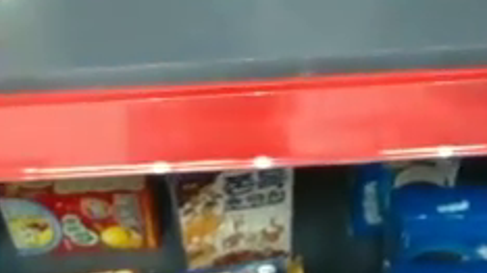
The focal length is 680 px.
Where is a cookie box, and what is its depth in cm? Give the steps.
Position in the image: (234, 205)
Endpoints: (179, 222), (290, 215)
Size in pixels = sqrt((290 - 179)^2 + (222 - 215)^2) = 111 px
True size: about 10.3 cm
Depth = focal length * true size / size in pixels = 680 * 10.3 / 111 = 63.1 cm
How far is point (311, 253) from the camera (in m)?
0.708
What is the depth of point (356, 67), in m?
0.307
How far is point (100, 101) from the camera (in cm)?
30.4
